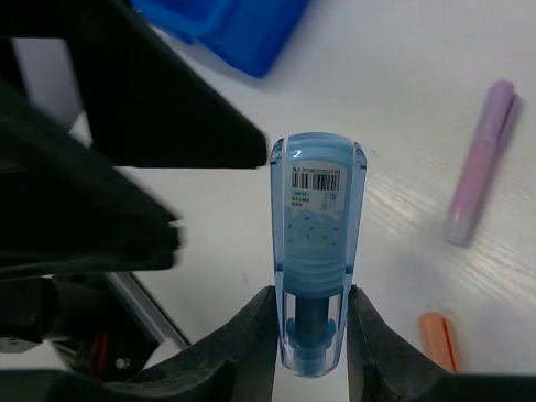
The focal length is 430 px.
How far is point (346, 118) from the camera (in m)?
0.377
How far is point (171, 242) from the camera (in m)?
0.097
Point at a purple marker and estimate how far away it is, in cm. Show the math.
Pixel: (499, 110)
Edges: (452, 243), (508, 82)
Span in pixels = √((508 − 452)² + (243 − 82)²) = 170 px
Actual span ≈ 11.8 cm
Depth = focal length × actual span / span in pixels = 430 × 11.8 / 170 = 29.8 cm
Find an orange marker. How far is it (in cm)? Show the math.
Pixel: (437, 330)
Edges: (423, 344), (455, 340)
Span in pixels = √((455 − 423)² + (344 − 340)²) = 32 px
Actual span ≈ 2.1 cm
Depth = focal length × actual span / span in pixels = 430 × 2.1 / 32 = 28.2 cm
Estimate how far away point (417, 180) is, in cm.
33.4
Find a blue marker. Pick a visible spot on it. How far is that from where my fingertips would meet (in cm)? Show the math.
Where the fingertips would meet: pixel (311, 298), depth ≈ 14.9 cm
Blue marker: pixel (317, 169), depth ≈ 11.6 cm
Forward = object depth − fingertip depth = 11.6 − 14.9 = -3.3 cm
Right of the fingertips ≈ 0.3 cm
Down from the fingertips ≈ -3.9 cm
Straight-line distance = √(forward² + right² + down²) = √((-3.3)² + 0.3² + (-3.9)²) = 5.1 cm
